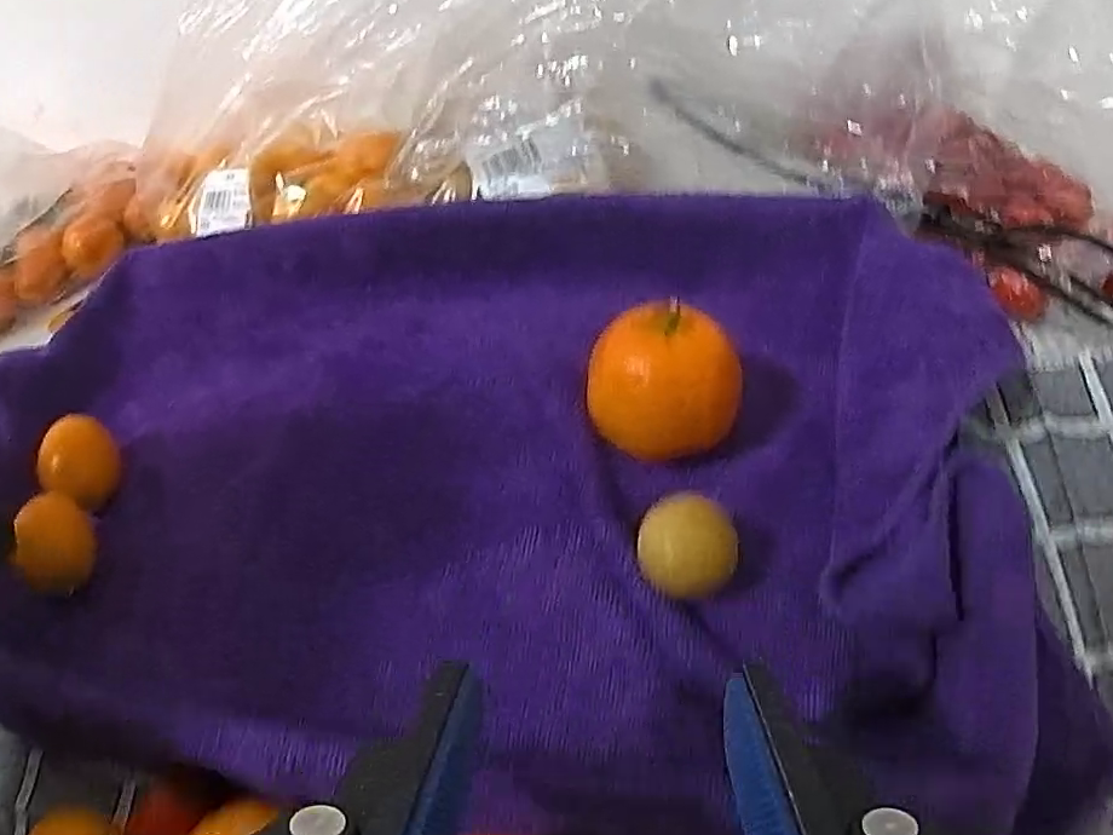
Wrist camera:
Prompt: After turning the picture upside down, would the small round yellow-tan fruit near (686, 545) end up nearer the bottom edge than the larger stemmed orange mandarin near (664, 381)?
Response: no

Prompt: If the picture were flipped upside down, would the larger stemmed orange mandarin near (664, 381) be above the small round yellow-tan fruit near (686, 545)?
Response: no

